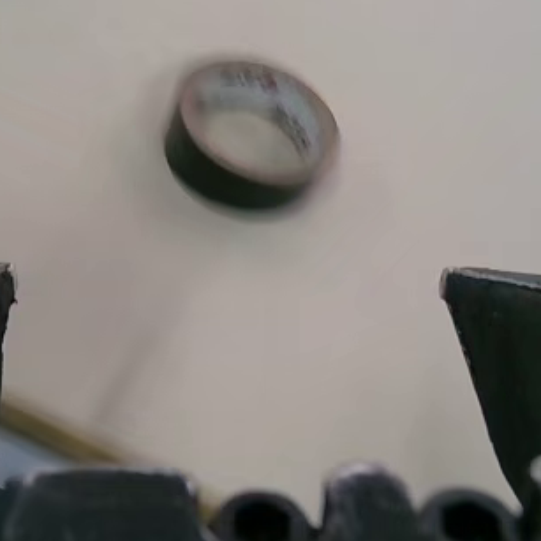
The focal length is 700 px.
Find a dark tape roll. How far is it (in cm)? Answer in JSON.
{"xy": [252, 138], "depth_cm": 22.7}
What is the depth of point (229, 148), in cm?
22.2
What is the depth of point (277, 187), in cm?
20.8
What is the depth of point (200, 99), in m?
0.227
